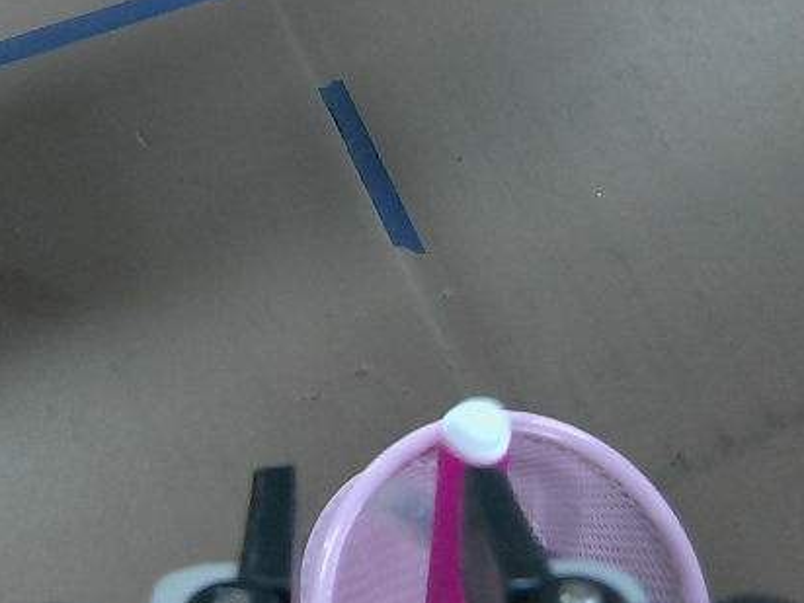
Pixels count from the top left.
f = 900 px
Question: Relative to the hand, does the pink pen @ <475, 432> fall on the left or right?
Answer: right

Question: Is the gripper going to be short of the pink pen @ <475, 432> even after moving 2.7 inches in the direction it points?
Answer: No

